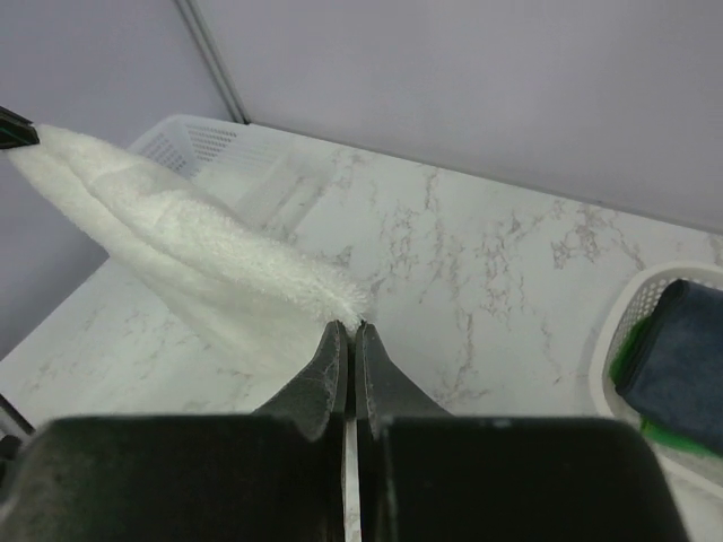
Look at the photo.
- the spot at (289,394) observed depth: 88 millimeters
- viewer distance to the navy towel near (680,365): 469 millimeters
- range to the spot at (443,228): 711 millimeters
